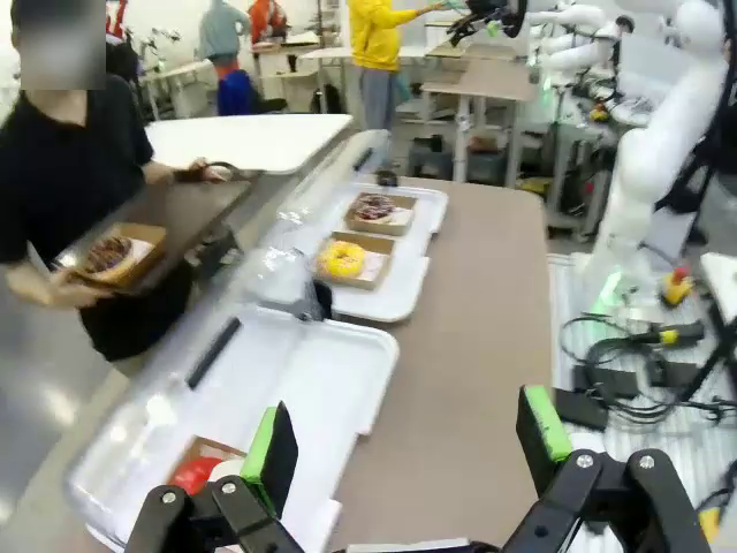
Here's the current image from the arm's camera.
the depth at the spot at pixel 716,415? 56.5 cm
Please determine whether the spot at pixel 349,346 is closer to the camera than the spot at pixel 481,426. no
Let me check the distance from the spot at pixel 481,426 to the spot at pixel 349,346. 23.2 cm
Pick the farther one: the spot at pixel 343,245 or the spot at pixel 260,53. the spot at pixel 260,53
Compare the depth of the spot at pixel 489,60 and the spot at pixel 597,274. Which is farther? the spot at pixel 489,60
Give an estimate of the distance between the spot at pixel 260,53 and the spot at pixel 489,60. 241.0 cm
